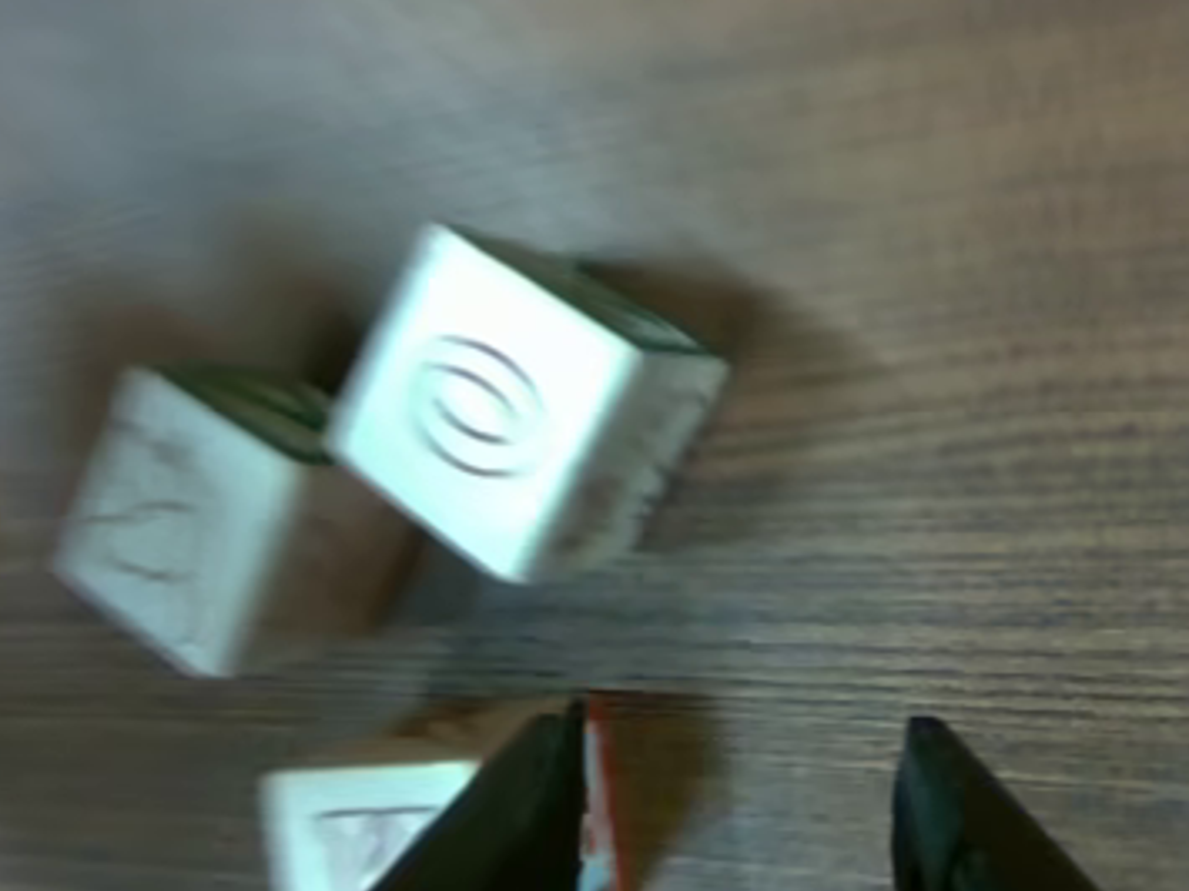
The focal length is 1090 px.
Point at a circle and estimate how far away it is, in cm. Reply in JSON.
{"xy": [477, 400], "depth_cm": 12.1}
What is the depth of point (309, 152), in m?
0.166
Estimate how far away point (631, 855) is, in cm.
14.5
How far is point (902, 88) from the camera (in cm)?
13.7
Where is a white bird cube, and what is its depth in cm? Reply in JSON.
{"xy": [232, 551], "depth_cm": 13.2}
